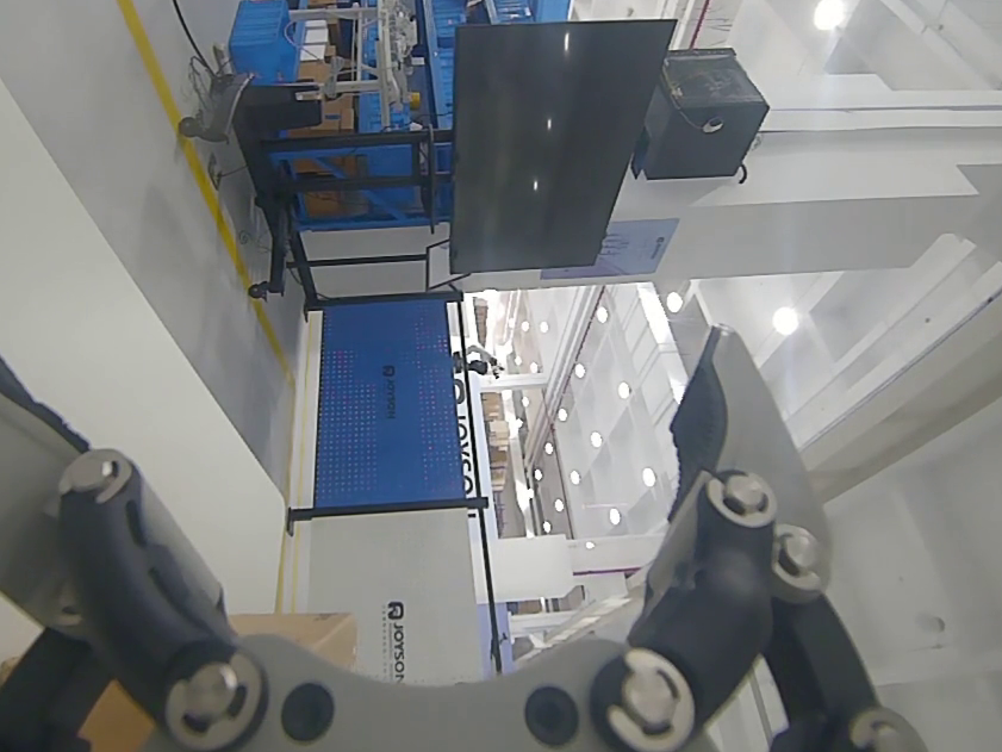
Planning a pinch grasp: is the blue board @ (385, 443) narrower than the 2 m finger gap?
Yes.
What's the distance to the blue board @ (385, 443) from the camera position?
Roughly 3.46 m.
